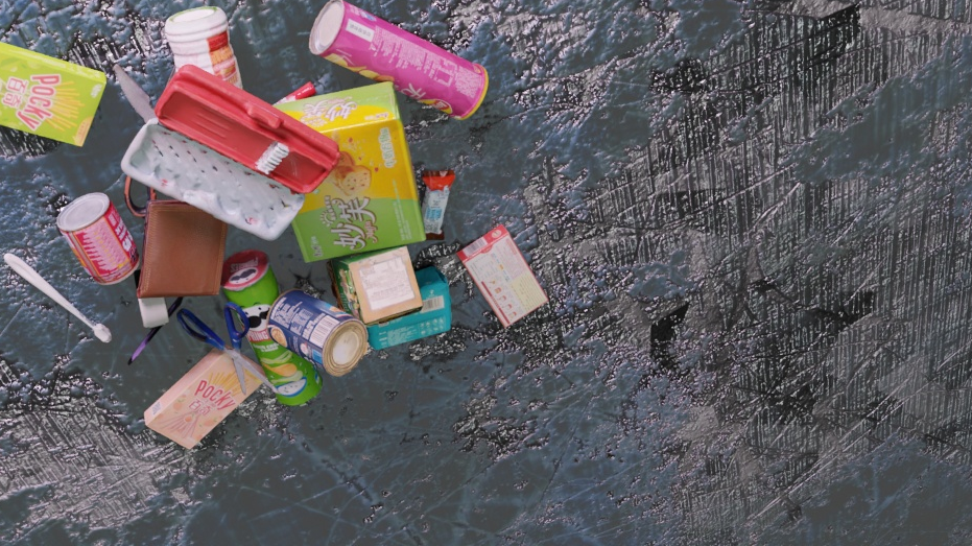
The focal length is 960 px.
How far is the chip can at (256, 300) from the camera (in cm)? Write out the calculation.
Edge pixels: (234, 253), (302, 404)
Actual size parallel to the image plane ≈ 22.0 cm
Apparent size = sqrt((302 - 234)^2 + (404 - 253)^2) = 166 px
Depth = focal length * actual size / apparent size = 960 * 22.0 / 166 = 127.2 cm
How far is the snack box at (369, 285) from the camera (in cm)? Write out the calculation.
Edge pixels: (336, 295), (416, 276)
Actual size parallel to the image plane ≈ 10.5 cm
Apparent size = sqrt((416 - 336)^2 + (295 - 276)^2) = 82 px
Depth = focal length * actual size / apparent size = 960 * 10.5 / 82 = 122.9 cm
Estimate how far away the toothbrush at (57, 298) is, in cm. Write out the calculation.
Edge pixels: (5, 253), (111, 340)
Actual size parallel to the image plane ≈ 16.9 cm
Apparent size = sqrt((111 - 5)^2 + (340 - 253)^2) = 137 px
Depth = focal length * actual size / apparent size = 960 * 16.9 / 137 = 118.4 cm
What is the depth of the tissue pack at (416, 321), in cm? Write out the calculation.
Edge pixels: (365, 324), (451, 301)
Actual size parallel to the image plane ≈ 12.2 cm
Apparent size = sqrt((451 - 365)^2 + (324 - 301)^2) = 89 px
Depth = focal length * actual size / apparent size = 960 * 12.2 / 89 = 131.6 cm
